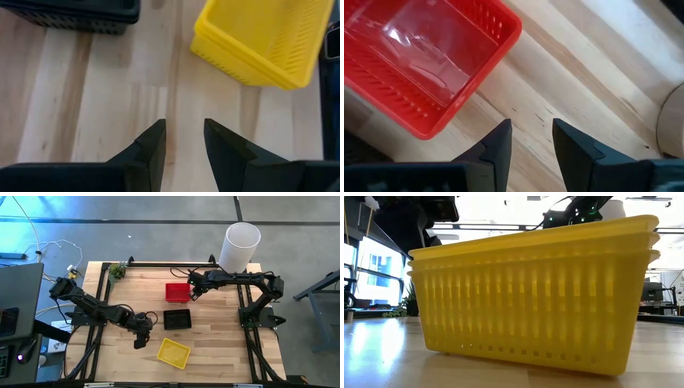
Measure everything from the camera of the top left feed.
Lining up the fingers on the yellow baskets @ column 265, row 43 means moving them 12 cm to the right and 4 cm up.
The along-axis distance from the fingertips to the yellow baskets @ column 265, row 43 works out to 16 cm.
